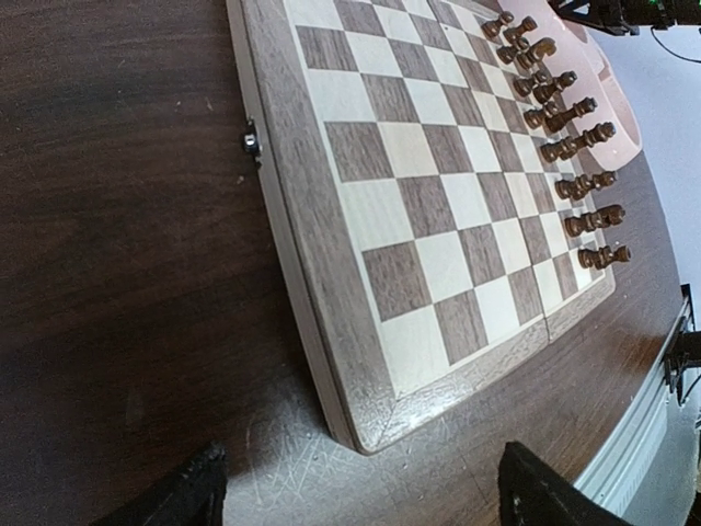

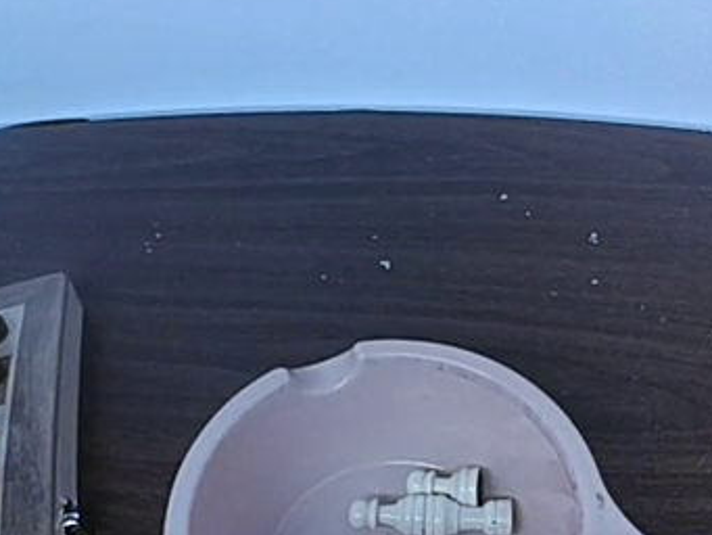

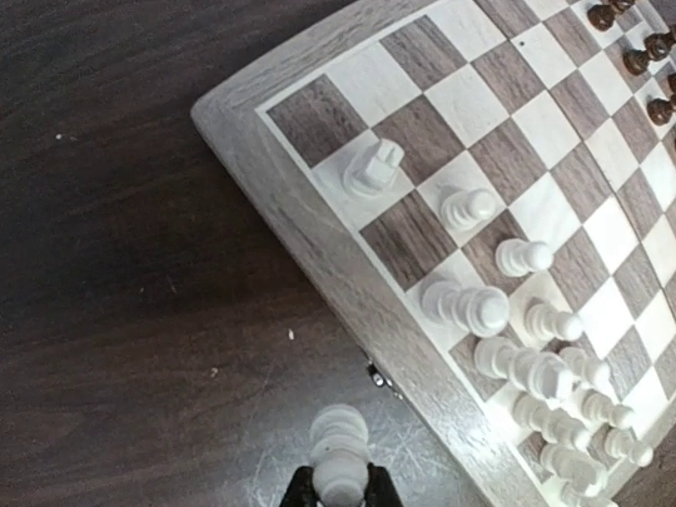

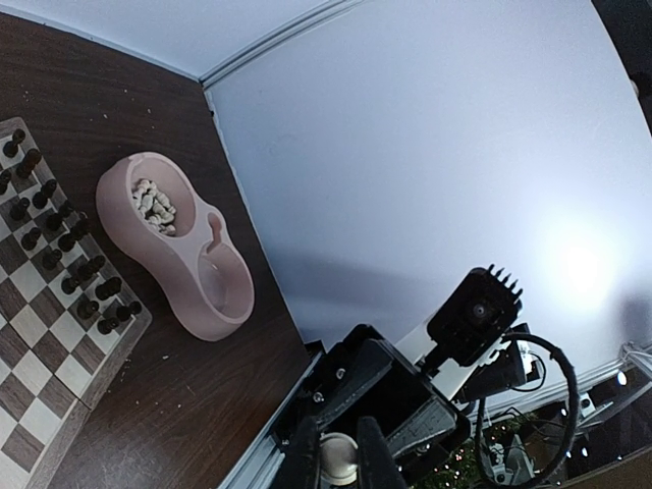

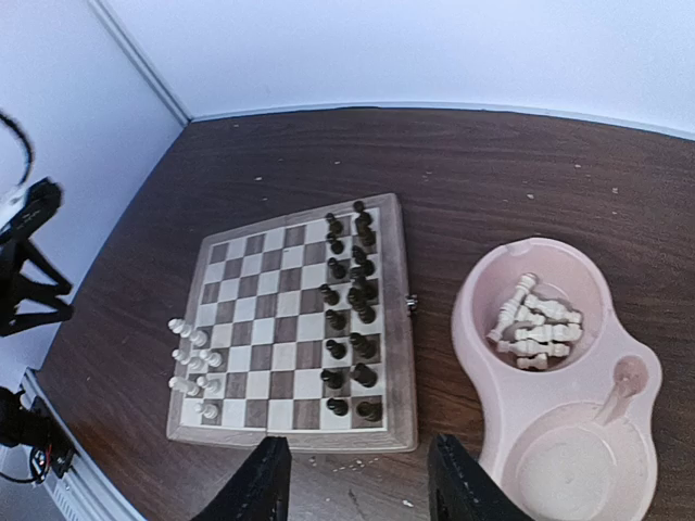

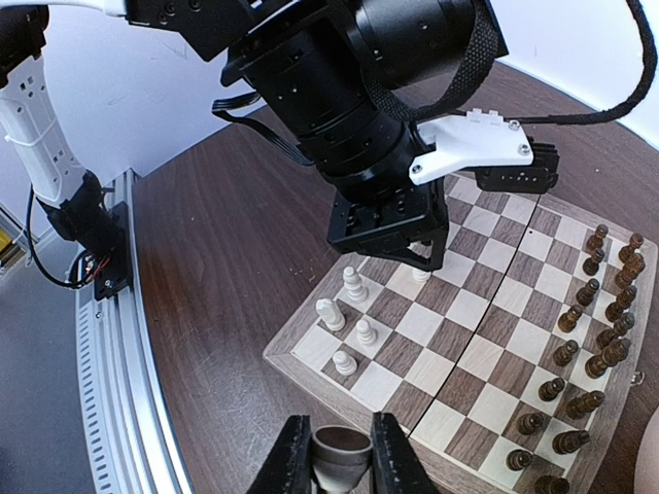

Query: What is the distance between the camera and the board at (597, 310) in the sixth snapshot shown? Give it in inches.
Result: 9.2 inches.
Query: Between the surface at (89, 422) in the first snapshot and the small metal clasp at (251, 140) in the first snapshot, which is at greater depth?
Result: The small metal clasp at (251, 140) in the first snapshot.
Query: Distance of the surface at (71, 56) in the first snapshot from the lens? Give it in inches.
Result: 4.7 inches.
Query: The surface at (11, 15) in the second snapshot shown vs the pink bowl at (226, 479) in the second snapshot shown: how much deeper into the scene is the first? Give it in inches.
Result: 11.2 inches.
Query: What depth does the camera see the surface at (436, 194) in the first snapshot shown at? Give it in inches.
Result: 7.2 inches.
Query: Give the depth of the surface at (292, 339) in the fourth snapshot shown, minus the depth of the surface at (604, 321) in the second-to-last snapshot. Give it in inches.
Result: 17.6 inches.
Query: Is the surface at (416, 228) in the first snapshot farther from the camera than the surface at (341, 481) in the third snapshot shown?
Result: Yes.
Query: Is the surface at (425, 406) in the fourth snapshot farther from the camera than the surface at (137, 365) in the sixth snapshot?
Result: No.
